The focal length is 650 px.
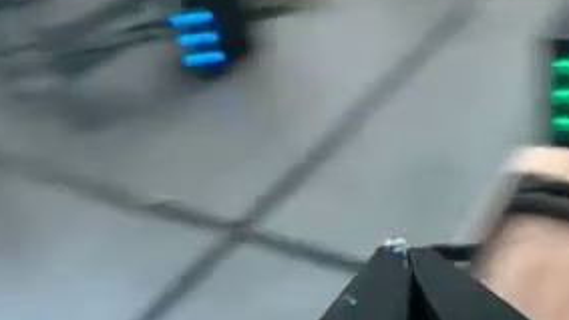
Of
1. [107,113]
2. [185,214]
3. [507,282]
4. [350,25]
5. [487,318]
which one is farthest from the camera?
[350,25]

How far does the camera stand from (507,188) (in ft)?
3.28

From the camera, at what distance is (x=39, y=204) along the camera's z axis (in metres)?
3.17

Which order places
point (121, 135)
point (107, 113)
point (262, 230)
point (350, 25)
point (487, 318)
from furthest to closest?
point (350, 25) > point (107, 113) > point (121, 135) > point (262, 230) > point (487, 318)

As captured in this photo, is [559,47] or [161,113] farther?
[161,113]

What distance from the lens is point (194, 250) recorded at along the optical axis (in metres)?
2.58

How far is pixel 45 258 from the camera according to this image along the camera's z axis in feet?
9.07

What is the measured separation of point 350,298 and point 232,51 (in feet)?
13.06

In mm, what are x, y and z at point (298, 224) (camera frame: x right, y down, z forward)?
(59, 254, 2562)

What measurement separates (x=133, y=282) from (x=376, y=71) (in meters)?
1.79

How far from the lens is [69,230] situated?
2918 mm

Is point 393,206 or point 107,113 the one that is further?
point 107,113

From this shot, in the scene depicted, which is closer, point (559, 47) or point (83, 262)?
point (559, 47)

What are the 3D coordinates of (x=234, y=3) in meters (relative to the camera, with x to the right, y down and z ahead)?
(-0.293, -0.937, 3.969)

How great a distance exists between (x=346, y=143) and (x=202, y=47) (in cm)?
130.6

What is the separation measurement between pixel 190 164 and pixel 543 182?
2341mm

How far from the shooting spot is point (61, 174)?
337.5 cm

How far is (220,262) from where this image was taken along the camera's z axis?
247.5cm

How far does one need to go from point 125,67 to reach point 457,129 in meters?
2.38

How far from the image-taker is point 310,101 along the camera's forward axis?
345.7cm

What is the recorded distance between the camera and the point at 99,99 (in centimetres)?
405.1

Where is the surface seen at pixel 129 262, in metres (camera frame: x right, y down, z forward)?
(-0.602, 0.405, 2.613)

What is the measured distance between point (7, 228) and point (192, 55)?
4.817 ft
